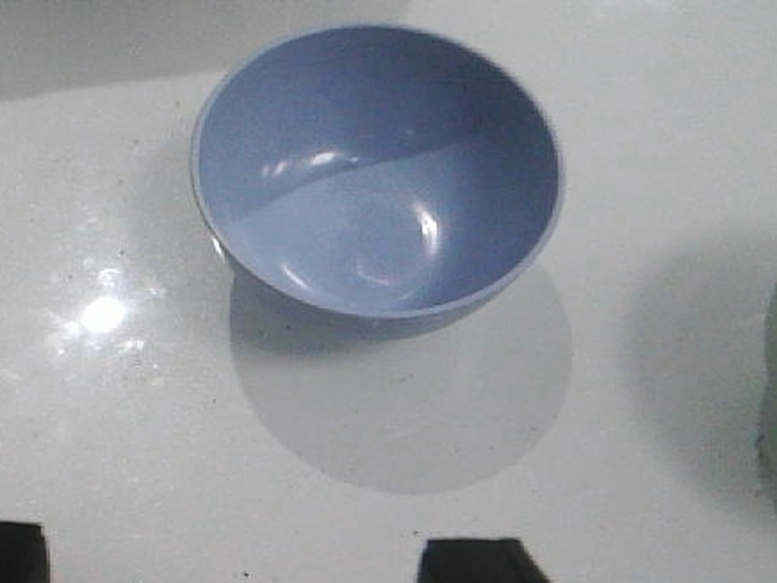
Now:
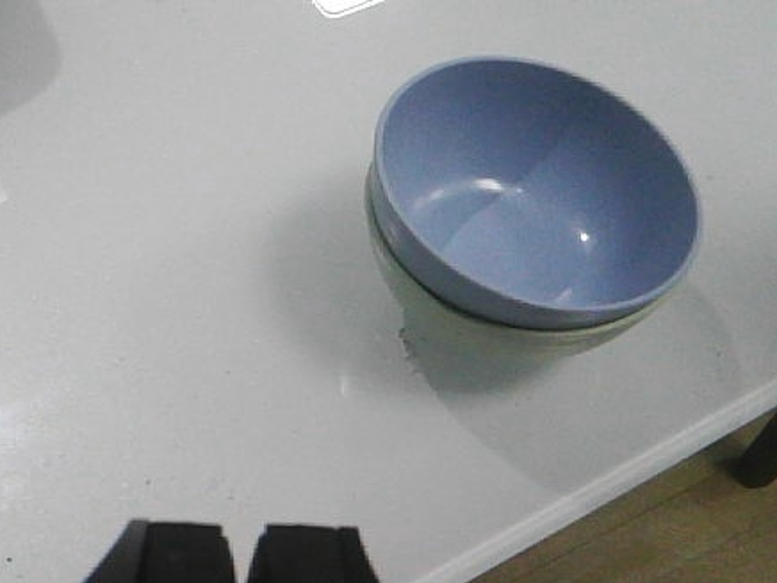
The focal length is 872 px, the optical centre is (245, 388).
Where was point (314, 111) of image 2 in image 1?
[701, 134]
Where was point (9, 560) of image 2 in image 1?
[246, 573]
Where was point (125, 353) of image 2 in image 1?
[419, 370]
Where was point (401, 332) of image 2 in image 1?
[759, 441]
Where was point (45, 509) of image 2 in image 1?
[296, 526]
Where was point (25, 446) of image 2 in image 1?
[287, 446]
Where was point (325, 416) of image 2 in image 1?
[641, 517]
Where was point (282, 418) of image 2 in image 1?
[588, 503]
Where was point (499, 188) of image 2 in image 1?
out of view
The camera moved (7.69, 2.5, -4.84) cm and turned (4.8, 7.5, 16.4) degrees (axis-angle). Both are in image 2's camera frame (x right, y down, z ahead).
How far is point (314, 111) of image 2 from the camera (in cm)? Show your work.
Match in image 1: (701, 134)
Lens distortion: small
With the camera's turn undone = (701, 134) rotated by (-4.8, -7.5, -16.4) degrees = (485, 128)
Parallax in x = 485 - 314 = 171 px
Pixels from centre = 485 - 245 = 240 px
Depth = (focal length * move right - pixels from centre * move ahead) / parallax = (872 * 7.69 - 240 * (-4.84)) / 171 = (6705.68 - (-1161.6)) / 171 = 7867.28 / 171 = 46.0 cm
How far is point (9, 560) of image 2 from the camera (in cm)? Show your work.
Match in image 1: (246, 573)
Lens distortion: small
With the camera's turn undone = (246, 573) rotated by (-4.8, -7.5, -16.4) degrees = (196, 659)
Parallax in x = 196 - 9 = 187 px
Pixels from centre = 196 - 245 = -49 px
Depth = (focal length * move right - pixels from centre * move ahead) / parallax = (872 * 7.69 - (-49) * (-4.84)) / 187 = (6705.68 - 237.16) / 187 = 6468.52 / 187 = 34.6 cm
